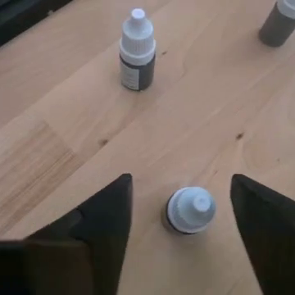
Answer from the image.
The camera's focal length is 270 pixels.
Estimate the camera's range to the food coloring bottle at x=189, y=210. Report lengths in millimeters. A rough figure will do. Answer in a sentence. Its depth is about 96 mm.
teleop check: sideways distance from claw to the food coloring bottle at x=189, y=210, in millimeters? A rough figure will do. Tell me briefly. Roughly 3 mm right.
